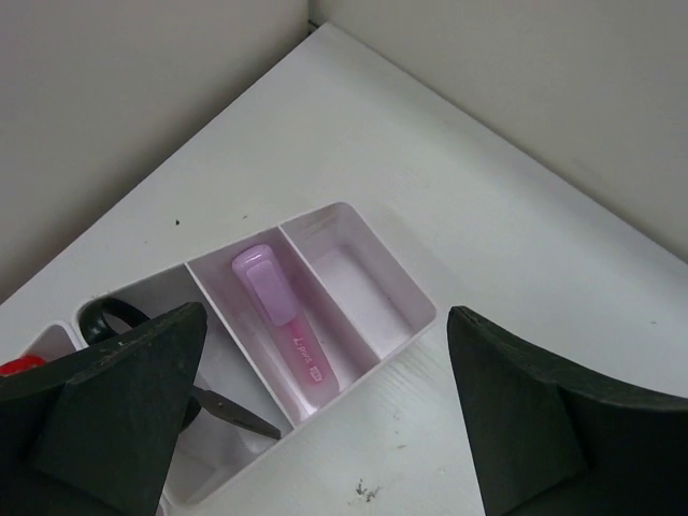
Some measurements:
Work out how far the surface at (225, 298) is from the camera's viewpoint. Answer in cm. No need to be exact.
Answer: About 23 centimetres from the camera.
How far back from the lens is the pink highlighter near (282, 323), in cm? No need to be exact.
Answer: It's about 24 centimetres away.
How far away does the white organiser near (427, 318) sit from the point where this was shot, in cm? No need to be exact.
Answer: Estimated at 26 centimetres.
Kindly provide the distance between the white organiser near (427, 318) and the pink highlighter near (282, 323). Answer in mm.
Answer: Roughly 87 millimetres.
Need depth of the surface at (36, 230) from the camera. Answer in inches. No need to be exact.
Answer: About 12 inches.
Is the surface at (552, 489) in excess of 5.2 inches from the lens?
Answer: no
